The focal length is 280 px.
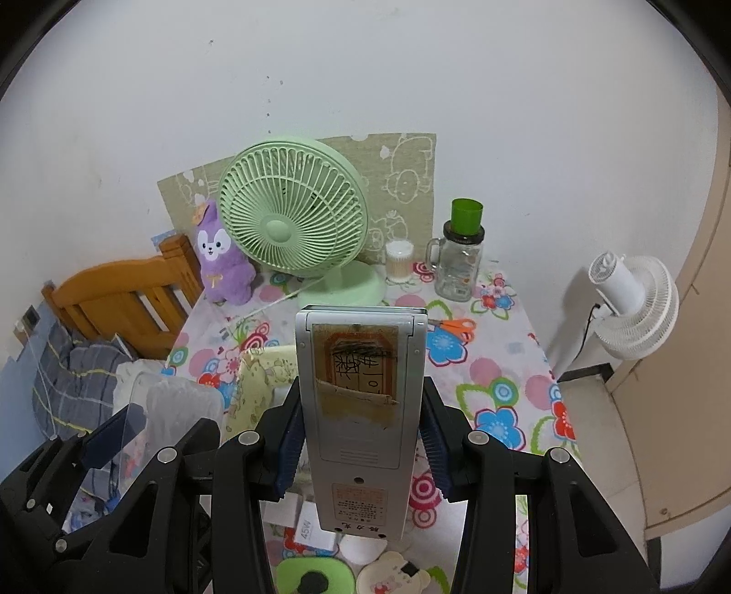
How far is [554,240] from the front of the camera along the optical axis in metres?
0.569

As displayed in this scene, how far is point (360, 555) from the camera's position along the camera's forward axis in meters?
0.225

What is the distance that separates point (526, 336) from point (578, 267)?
0.404 m

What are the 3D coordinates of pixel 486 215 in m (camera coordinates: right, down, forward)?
(0.264, -0.210, 0.542)

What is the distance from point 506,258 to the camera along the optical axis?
2.018 feet

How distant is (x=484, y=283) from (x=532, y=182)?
25.1 cm

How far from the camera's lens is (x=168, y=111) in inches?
13.68

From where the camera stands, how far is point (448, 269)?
472mm

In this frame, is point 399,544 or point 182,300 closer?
point 399,544

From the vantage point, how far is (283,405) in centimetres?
9.4

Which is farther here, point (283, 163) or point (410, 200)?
point (410, 200)

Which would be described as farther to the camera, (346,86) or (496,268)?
(496,268)

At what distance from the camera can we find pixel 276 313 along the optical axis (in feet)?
1.752

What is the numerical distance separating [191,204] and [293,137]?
1.271 ft

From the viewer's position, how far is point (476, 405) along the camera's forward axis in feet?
1.189

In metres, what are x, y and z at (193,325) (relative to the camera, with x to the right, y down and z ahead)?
(-0.369, 0.027, 0.531)

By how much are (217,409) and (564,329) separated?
3.357 feet
